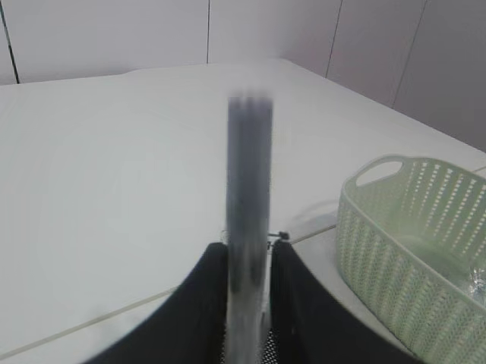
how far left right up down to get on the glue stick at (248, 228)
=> 0.1 cm to the left; 1.6 cm up
